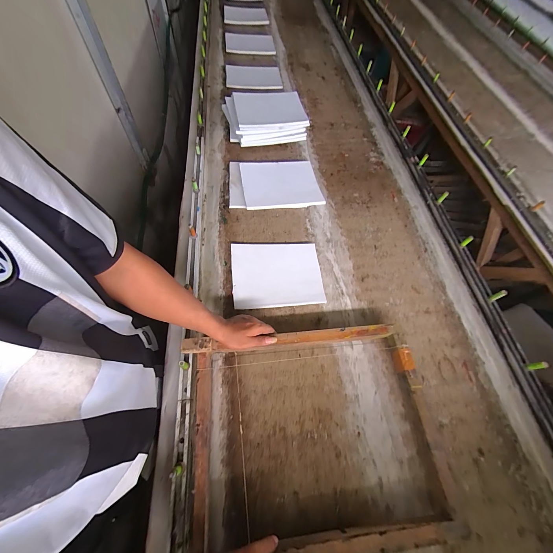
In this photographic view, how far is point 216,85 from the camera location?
1094 mm

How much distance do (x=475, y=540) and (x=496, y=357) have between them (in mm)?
394

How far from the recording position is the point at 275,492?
494 mm

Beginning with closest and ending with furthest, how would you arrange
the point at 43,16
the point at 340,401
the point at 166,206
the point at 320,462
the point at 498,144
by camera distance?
the point at 320,462 < the point at 340,401 < the point at 43,16 < the point at 498,144 < the point at 166,206

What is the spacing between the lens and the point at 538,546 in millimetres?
478

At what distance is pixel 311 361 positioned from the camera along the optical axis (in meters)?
0.62

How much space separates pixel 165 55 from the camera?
1557 mm

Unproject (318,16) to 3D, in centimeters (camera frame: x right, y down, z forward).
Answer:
(23.8, -146.7, 137.7)

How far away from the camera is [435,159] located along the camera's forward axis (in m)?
1.59

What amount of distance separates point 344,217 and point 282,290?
37.1 centimetres

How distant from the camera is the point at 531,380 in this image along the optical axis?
0.60 meters

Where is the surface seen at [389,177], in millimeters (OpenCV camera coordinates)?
(432, -379, 932)

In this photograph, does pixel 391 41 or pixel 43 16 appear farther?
pixel 391 41

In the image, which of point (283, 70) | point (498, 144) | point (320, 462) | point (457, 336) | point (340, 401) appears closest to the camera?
point (320, 462)

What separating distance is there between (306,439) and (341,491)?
0.364 feet

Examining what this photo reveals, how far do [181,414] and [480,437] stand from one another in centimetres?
67.6

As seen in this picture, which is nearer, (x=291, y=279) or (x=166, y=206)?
(x=291, y=279)

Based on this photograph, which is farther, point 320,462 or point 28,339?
point 320,462

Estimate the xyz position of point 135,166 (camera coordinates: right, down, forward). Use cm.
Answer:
(-66.8, -52.4, 116.1)

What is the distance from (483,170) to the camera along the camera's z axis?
100.3cm

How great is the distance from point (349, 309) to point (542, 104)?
1.66 metres

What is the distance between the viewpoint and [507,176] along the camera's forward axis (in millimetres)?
920

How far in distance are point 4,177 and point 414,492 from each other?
2.684 ft
